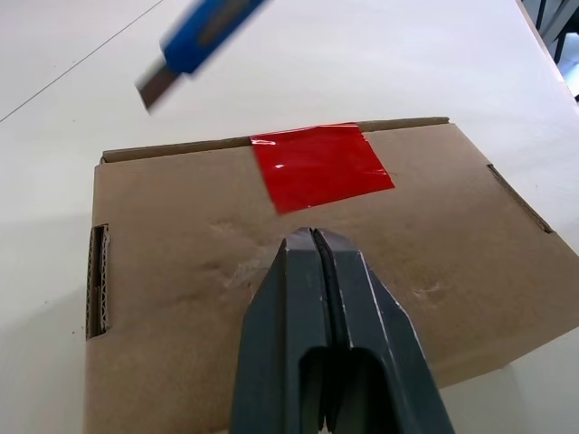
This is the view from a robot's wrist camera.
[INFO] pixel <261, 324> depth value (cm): 6
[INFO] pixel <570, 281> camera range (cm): 11
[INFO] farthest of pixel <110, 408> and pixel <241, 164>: pixel <241, 164>
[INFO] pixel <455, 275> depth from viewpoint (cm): 11
